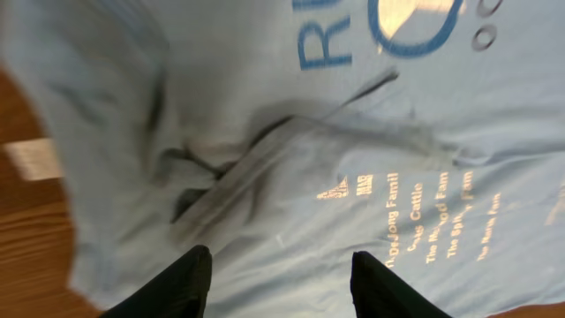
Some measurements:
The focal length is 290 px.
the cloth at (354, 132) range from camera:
19.5 cm.
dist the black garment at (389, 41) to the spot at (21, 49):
Not in frame.
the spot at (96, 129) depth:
17.4 cm.
